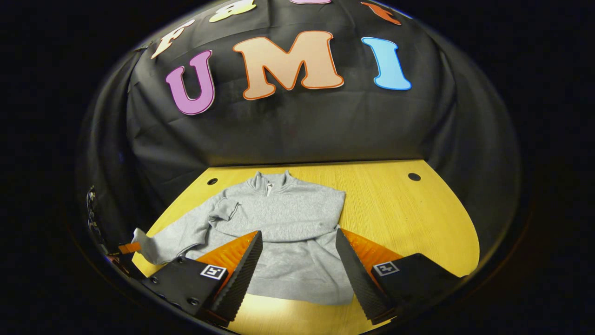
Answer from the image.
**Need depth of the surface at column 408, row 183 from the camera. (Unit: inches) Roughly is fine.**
The camera is 16 in from the surface at column 408, row 183.

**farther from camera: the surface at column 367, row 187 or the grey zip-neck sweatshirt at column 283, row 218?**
The more distant is the surface at column 367, row 187.

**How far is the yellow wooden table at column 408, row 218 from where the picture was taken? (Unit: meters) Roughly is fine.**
It's roughly 0.28 m from the lens.

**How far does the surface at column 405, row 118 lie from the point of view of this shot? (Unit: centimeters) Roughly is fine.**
It's about 46 cm away.

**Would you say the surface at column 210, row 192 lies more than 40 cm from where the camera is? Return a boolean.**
True

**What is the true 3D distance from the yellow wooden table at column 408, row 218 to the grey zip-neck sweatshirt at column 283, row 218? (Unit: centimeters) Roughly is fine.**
Roughly 32 cm.

